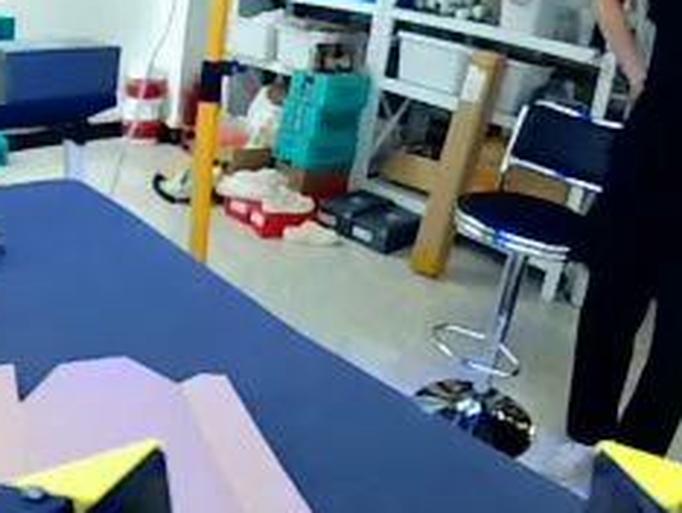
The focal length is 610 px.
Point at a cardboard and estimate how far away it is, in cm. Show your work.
Location: (479, 94)
Edges: (424, 271), (491, 51)
Span in the image = sqrt((491 - 424)**2 + (271 - 51)**2) = 230 px
Real span ~ 96.2 cm
Depth = focal length * real span / span in the image = 610 * 96.2 / 230 = 255.1 cm
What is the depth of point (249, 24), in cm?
338.7
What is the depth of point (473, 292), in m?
2.494
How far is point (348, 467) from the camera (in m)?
0.446
